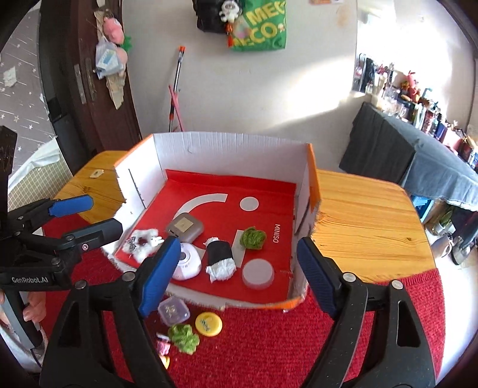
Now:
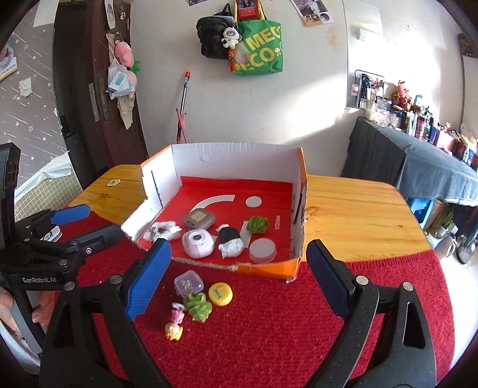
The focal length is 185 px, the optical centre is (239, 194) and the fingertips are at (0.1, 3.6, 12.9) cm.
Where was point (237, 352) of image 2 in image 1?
[227, 384]
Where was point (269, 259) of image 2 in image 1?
[265, 286]
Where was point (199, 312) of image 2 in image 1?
[185, 347]
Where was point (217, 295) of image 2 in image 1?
[205, 326]
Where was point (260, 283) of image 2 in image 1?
[253, 313]
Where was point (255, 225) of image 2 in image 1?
[250, 240]
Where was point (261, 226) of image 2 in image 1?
[257, 242]
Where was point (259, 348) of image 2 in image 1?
[249, 381]
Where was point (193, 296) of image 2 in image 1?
[178, 329]
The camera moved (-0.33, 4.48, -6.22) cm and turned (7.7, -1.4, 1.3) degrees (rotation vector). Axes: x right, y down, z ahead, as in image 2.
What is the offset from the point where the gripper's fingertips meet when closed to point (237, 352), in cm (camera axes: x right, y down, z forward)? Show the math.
Same point in image 1: (227, 384)
Lens distortion: too large to triangulate
Estimated depth ≈ 15.3 cm
Right of the camera ≈ -0.3 cm
Down from the camera ≈ 17.9 cm
Offset = (right, down, depth) - fingertips = (-0.3, 17.9, 15.3) - (0.1, 3.6, 12.9) = (-0.4, 14.3, 2.4) cm
Would closing now pinch that exact spot? no
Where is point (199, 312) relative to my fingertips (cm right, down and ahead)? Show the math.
Same point in image 1: (185, 347)
Lens distortion: too large to triangulate
Estimated depth ≈ 18.6 cm
Right of the camera ≈ -4.9 cm
Down from the camera ≈ 14.2 cm
Offset = (right, down, depth) - fingertips = (-4.9, 14.2, 18.6) - (0.1, 3.6, 12.9) = (-5.0, 10.6, 5.7) cm
Would closing now pinch that exact spot? no
